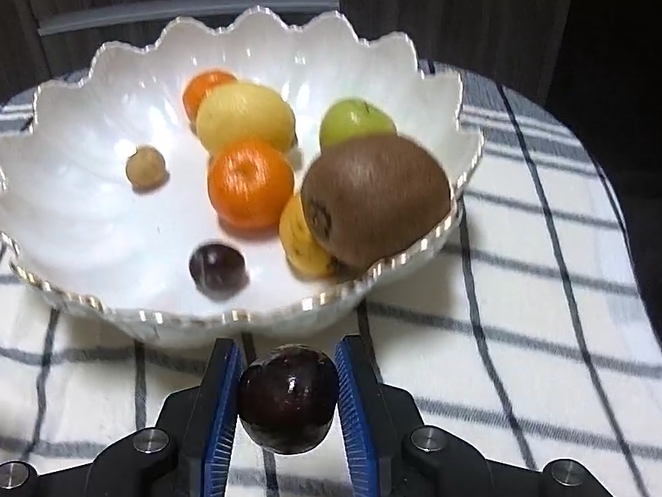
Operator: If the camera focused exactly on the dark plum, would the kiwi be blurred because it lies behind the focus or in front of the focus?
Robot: Behind the focus.
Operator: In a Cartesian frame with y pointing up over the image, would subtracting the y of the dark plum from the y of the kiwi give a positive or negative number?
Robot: Positive.
